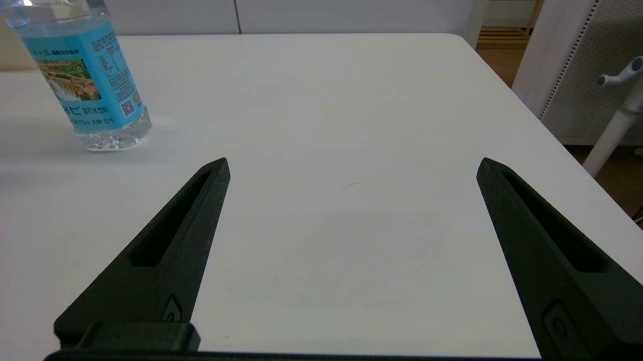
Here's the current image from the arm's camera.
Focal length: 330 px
Give the pixel coordinates of the bottle.
[90, 85]
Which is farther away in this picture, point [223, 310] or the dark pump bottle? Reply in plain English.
There isn't a dark pump bottle in this view.
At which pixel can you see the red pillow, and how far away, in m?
I don't see the red pillow anywhere in the frame.
